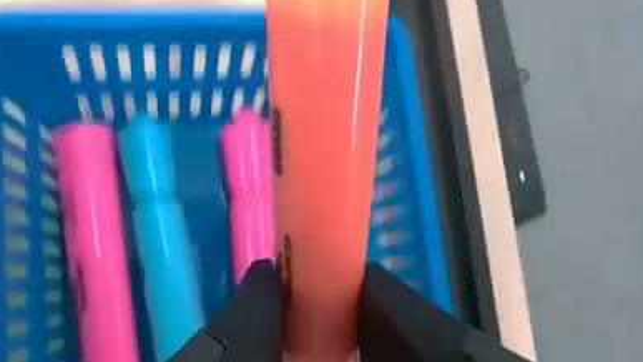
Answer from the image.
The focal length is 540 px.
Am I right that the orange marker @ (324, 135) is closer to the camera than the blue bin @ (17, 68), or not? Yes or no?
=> yes
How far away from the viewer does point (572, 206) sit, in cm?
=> 119.0 cm
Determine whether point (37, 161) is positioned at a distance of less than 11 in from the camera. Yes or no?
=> yes
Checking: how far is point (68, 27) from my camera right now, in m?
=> 0.127 m
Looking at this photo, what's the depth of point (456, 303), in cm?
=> 19.5 cm
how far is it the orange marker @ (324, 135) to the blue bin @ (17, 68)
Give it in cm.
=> 9.4 cm
